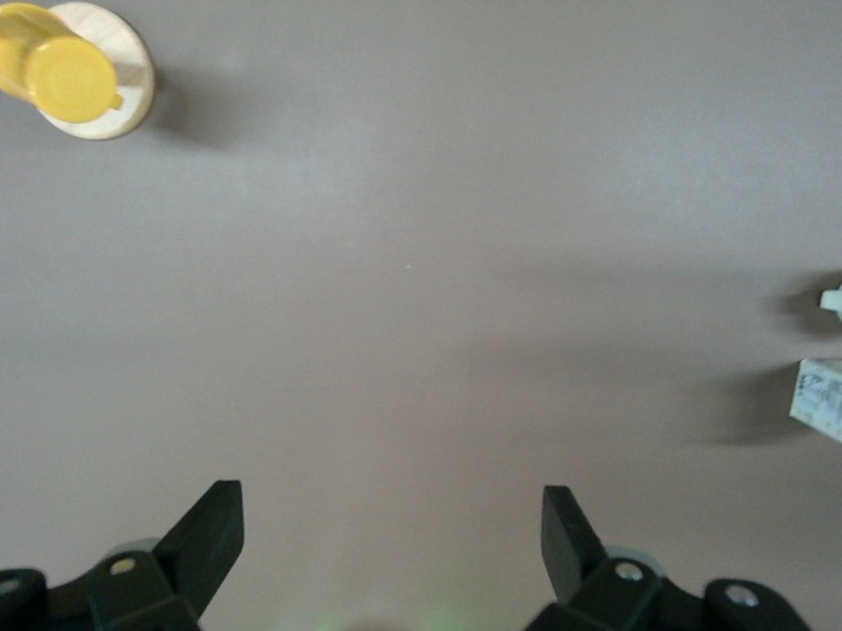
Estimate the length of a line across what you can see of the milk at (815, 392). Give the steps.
Actual span ≈ 7.9 cm
Opposite edges: (815, 360), (815, 430)
Span in the image = 430 − 360 = 70 px
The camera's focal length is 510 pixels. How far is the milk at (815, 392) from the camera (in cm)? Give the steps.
Depth = focal length × actual span / span in the image = 510 × 7.9 / 70 = 57.6 cm
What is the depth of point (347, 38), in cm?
52.8
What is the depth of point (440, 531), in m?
0.648
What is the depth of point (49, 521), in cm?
64.6
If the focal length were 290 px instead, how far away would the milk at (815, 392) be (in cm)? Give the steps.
Depth = focal length × actual span / span in the image = 290 × 7.9 / 70 = 32.7 cm
